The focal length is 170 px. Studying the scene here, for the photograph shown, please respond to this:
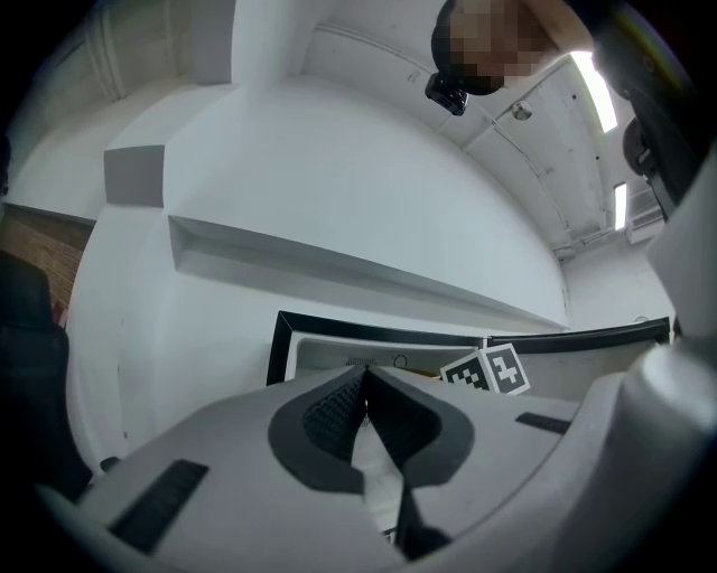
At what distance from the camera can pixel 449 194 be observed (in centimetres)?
93.1

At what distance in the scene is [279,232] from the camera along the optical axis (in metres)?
0.500

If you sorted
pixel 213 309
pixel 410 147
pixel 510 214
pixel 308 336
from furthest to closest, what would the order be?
pixel 510 214 > pixel 410 147 > pixel 213 309 > pixel 308 336

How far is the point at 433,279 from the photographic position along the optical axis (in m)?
0.684

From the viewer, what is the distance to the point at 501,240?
108.7 cm

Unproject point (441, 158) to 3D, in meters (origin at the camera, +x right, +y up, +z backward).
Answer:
(0.631, 0.986, -1.057)

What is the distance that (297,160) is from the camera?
589mm

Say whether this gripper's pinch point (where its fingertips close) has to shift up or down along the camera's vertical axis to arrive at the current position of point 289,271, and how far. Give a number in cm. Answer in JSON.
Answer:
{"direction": "up", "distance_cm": 10.7}

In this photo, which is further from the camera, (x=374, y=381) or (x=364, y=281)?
(x=364, y=281)

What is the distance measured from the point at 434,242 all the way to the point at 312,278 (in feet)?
1.883

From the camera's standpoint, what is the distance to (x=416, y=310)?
2.626ft

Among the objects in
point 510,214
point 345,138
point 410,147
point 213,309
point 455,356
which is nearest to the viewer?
point 455,356

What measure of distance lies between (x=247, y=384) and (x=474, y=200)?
66.94 inches

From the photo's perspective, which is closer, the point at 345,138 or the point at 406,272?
the point at 406,272

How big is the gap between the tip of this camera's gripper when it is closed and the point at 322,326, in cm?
12.2

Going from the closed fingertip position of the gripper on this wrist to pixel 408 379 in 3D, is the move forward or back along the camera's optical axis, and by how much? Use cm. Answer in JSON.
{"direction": "back", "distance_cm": 2.6}

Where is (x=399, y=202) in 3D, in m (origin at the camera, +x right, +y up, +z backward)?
(0.180, 0.387, -0.729)

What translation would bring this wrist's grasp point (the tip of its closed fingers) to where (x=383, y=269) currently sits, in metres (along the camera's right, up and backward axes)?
(0.081, 0.114, -0.534)

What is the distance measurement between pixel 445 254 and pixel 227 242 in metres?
0.942

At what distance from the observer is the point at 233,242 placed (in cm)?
54.1

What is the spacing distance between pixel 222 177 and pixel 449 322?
1.249m

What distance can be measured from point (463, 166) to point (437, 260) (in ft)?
3.926

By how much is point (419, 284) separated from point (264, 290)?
655 millimetres

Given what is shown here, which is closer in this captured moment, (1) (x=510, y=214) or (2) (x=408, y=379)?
(2) (x=408, y=379)

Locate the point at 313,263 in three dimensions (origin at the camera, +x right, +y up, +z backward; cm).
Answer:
(-19.2, 8.7, -66.6)

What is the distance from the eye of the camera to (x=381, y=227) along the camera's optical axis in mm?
650

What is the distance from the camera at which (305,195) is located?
56.5cm
